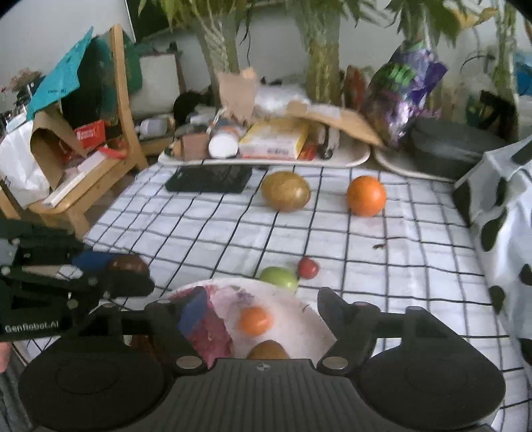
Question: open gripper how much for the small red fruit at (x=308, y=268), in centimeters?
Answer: 2 centimeters.

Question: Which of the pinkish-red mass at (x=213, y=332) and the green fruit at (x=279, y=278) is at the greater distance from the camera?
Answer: The green fruit.

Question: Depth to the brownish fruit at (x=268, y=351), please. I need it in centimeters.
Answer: 17 centimeters.

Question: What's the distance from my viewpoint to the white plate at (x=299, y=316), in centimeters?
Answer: 20 centimeters.

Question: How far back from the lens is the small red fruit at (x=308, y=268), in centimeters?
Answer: 24 centimeters.

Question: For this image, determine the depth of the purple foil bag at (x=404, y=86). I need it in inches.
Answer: 12 inches.

